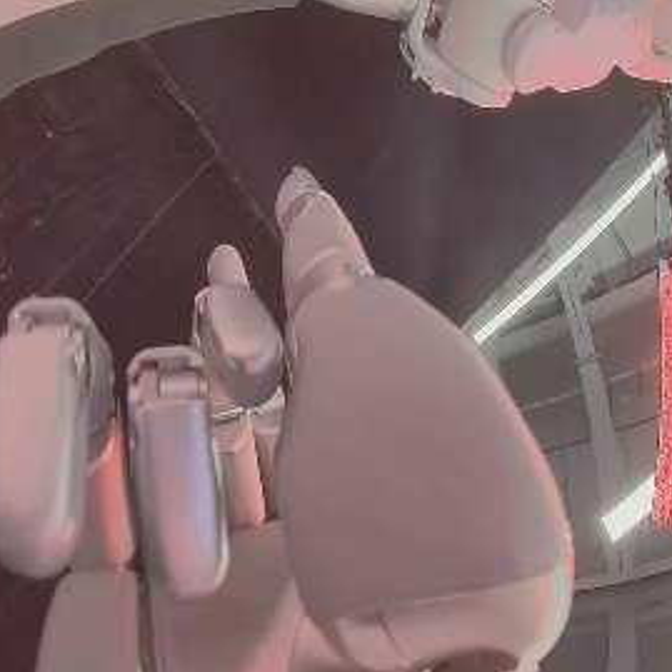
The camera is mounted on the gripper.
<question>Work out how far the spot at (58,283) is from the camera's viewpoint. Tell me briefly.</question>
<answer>574 millimeters, roughly.</answer>
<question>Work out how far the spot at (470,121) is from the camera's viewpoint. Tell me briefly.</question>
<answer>945 millimeters, roughly.</answer>
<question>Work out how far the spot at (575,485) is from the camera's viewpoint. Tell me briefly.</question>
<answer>2022 millimeters, roughly.</answer>
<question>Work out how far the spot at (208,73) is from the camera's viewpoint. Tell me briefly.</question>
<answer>827 millimeters, roughly.</answer>
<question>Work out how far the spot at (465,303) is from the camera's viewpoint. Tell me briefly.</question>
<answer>1285 millimeters, roughly.</answer>
